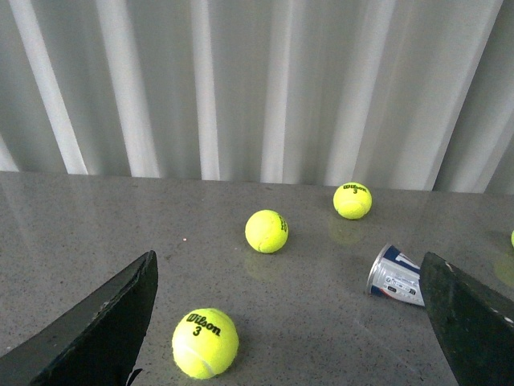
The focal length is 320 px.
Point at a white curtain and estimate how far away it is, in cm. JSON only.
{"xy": [241, 80], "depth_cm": 60.5}
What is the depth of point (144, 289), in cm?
8.9
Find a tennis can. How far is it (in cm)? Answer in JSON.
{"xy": [395, 276], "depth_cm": 38.9}
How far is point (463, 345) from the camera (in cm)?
8.0
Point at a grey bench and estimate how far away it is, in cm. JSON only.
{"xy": [96, 217], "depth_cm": 56.7}
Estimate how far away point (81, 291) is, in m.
0.423
